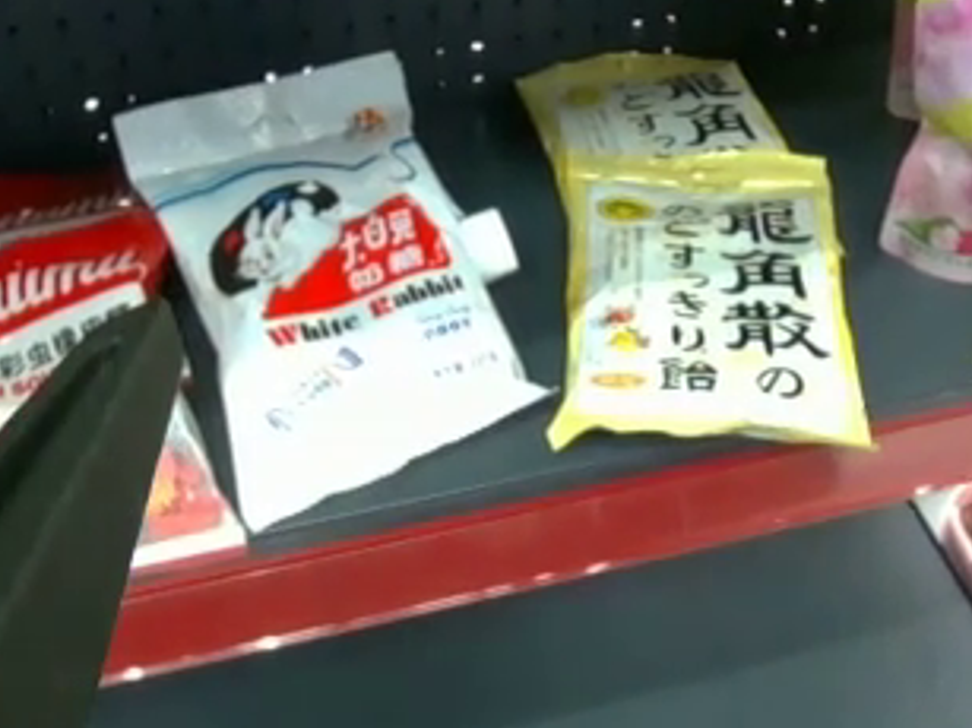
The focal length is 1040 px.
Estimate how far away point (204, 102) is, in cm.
49.0
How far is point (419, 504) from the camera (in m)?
0.420
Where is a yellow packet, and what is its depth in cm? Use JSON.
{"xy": [710, 340], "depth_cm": 44.8}
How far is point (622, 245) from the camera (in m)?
0.487
